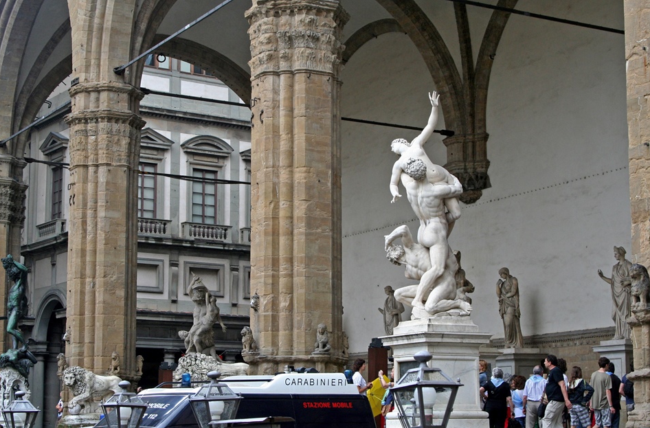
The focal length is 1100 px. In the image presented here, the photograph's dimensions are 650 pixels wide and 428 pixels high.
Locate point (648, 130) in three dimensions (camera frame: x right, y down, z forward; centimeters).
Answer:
(275, -71, 943)

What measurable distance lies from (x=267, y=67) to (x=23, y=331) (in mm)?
23069

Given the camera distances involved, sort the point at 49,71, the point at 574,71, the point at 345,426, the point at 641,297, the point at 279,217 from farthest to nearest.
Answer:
the point at 49,71 > the point at 574,71 > the point at 279,217 > the point at 345,426 > the point at 641,297

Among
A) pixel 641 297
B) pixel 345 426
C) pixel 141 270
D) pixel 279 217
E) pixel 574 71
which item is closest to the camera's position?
pixel 641 297

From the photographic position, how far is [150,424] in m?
10.3

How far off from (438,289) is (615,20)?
1176 centimetres

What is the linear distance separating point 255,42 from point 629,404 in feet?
22.2

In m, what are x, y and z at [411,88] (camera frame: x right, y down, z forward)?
(2.17, -3.16, 27.75)

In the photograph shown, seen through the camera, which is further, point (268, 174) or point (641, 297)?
point (268, 174)

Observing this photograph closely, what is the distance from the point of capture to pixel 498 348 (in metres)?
23.3

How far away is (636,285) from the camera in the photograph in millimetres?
9092

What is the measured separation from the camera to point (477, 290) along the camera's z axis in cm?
2502

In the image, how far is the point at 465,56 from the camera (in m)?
25.7

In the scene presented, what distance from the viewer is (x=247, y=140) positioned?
37878 mm

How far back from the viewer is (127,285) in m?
20.6

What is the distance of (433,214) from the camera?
40.2ft

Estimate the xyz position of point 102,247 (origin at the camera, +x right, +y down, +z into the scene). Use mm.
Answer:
(-4089, 619, 20301)

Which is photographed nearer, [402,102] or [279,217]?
[279,217]

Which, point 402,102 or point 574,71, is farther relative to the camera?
point 402,102

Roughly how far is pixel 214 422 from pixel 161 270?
27.7 metres

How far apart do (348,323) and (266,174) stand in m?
15.4

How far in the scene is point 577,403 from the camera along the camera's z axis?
12413 mm

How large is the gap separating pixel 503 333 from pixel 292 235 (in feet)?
34.4
